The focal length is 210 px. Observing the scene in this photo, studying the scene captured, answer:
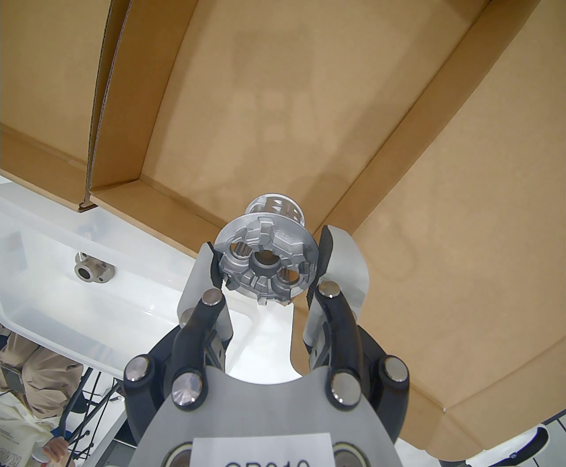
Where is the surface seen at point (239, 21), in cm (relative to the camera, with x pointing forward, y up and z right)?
(16.6, 18.3, -3.3)

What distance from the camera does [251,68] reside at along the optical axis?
0.598 feet

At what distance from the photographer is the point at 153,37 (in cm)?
14.0

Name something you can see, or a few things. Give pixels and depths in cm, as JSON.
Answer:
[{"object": "grey metal flanged hub", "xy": [265, 265], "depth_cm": 10.9}]

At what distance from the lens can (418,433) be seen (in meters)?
0.192

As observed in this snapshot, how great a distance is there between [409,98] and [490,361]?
250mm

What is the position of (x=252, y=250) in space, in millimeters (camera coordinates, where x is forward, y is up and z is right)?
(107, -8, -13)

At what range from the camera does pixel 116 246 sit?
29.0 cm

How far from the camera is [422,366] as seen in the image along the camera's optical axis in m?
0.200

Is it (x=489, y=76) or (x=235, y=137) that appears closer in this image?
(x=489, y=76)

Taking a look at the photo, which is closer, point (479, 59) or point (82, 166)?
point (479, 59)

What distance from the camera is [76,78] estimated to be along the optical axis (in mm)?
194

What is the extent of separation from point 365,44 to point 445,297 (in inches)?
8.82

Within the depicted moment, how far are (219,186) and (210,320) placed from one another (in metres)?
0.183

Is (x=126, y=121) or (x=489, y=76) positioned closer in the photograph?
(x=489, y=76)

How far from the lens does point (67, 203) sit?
0.596ft

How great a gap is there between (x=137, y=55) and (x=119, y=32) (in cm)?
1.8

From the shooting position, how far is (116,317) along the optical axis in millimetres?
356
